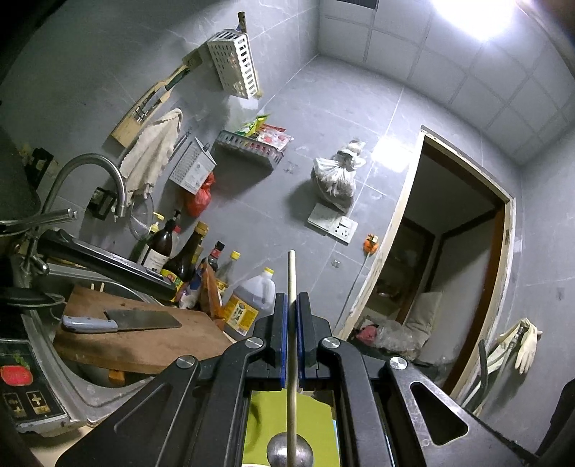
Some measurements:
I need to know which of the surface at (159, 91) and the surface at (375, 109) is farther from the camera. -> The surface at (375, 109)
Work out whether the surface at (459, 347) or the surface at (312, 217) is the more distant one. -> The surface at (459, 347)
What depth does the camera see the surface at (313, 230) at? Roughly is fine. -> 784 mm
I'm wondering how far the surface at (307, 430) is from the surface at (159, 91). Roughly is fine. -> 836 mm
